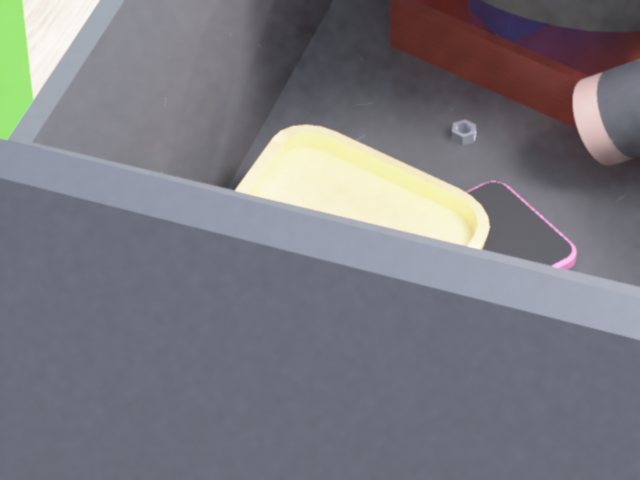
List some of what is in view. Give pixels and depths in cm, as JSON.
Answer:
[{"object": "nut", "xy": [463, 136], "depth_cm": 147.3}]

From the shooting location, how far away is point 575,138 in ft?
4.859

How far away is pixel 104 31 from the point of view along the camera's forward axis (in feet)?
3.972

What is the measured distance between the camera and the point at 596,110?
1.408 metres

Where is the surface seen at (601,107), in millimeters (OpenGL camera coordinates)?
(149, 70, -1406)

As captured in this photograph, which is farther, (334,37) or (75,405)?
(334,37)

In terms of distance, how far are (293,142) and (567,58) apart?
0.197m

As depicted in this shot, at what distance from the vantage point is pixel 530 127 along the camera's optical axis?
4.882 ft

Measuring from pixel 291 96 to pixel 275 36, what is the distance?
0.048 meters

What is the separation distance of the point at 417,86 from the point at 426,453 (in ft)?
1.802

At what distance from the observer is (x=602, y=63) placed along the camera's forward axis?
4.997 feet

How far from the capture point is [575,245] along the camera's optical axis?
4.655ft

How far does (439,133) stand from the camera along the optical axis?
1485mm

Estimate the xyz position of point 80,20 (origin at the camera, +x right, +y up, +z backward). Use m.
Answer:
(-0.259, 0.238, -2.868)

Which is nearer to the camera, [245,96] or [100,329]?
[100,329]

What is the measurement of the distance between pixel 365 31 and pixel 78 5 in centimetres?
137.4

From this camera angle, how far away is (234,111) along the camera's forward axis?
143.3 cm

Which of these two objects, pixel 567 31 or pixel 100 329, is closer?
pixel 100 329
